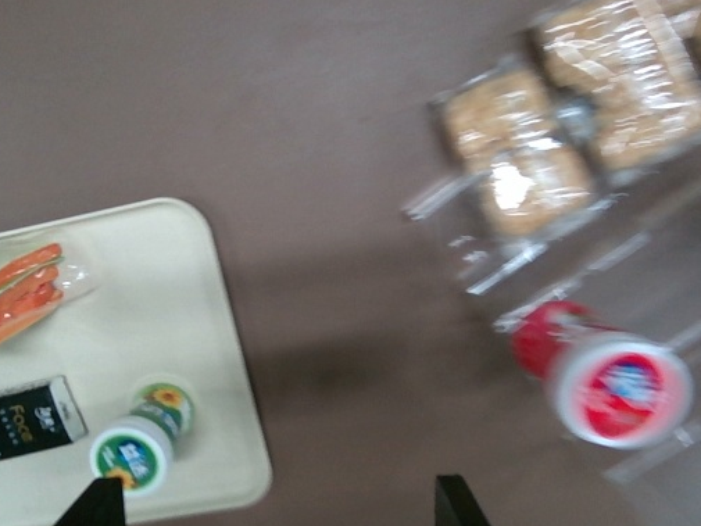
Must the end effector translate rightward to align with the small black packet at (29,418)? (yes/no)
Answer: No.
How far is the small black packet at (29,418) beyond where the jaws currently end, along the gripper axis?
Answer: 26.0 centimeters.
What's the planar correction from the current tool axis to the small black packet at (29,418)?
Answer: 22.2 centimeters left; 7.7 centimeters down.
